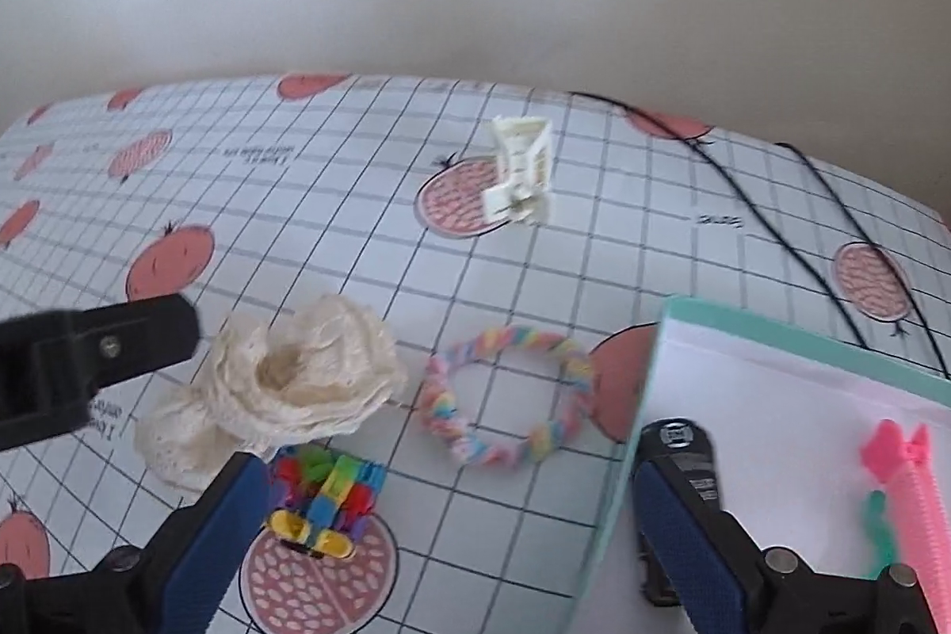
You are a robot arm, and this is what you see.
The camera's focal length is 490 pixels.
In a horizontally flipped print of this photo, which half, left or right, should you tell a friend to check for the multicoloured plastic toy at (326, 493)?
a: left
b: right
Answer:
b
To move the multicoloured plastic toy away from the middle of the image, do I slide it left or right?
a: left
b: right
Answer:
a
